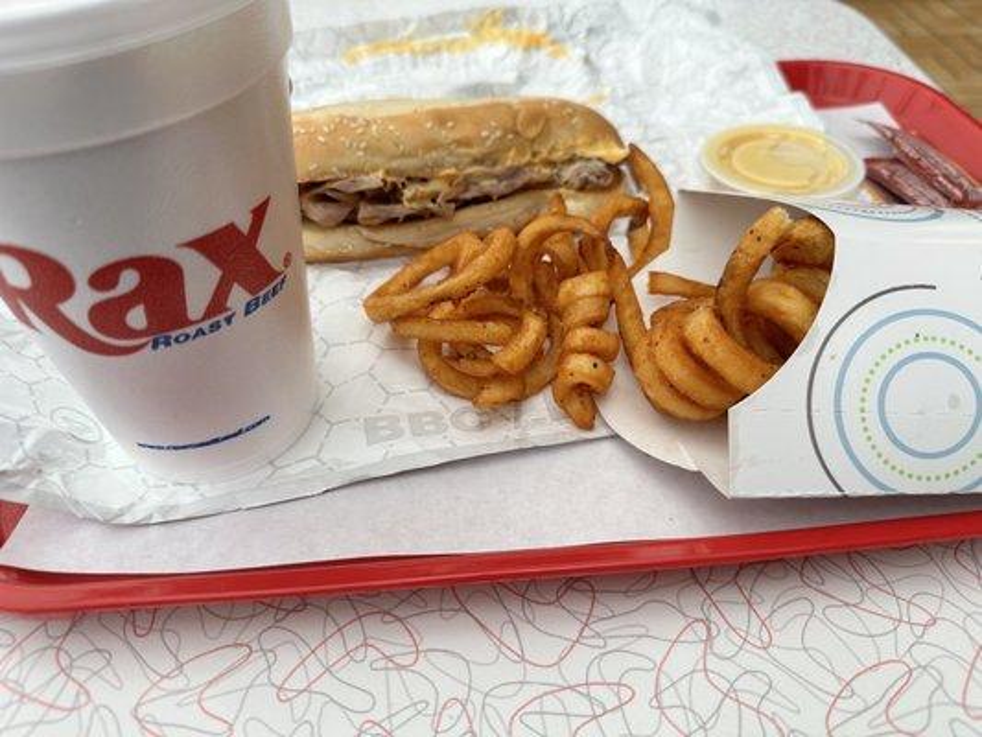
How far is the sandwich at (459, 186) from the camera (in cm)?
33.1
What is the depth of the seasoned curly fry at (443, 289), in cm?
23.9
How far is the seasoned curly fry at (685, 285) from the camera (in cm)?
24.4
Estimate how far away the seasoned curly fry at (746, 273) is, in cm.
20.4
